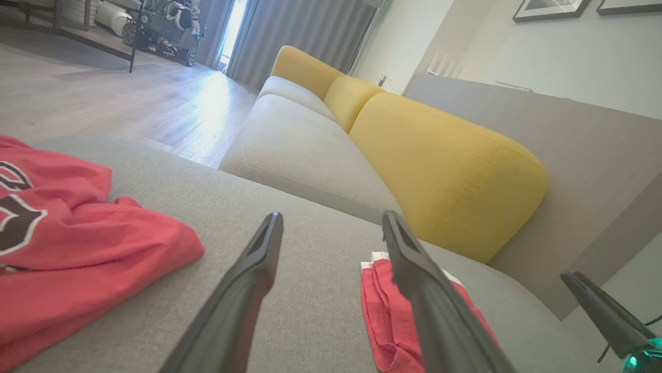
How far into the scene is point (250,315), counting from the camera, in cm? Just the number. 7.0
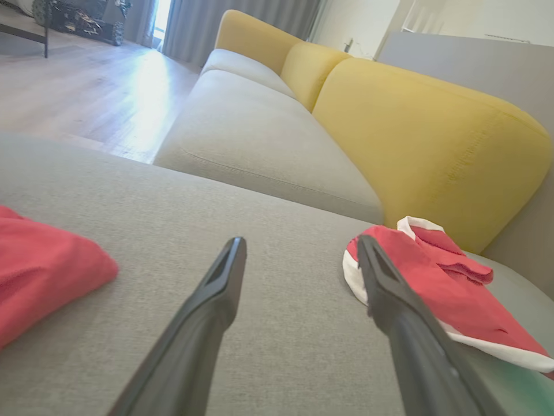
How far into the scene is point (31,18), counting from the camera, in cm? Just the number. 243.2
